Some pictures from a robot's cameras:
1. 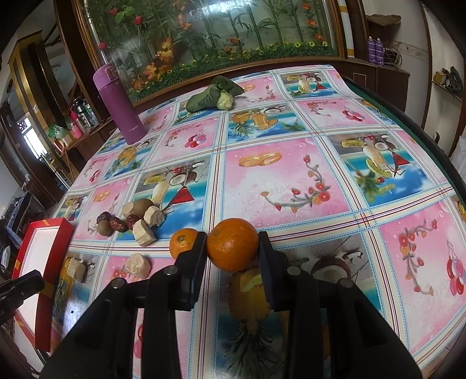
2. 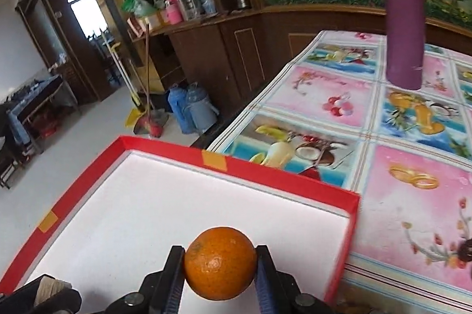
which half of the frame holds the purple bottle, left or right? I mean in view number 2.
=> right
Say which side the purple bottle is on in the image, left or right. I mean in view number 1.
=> left
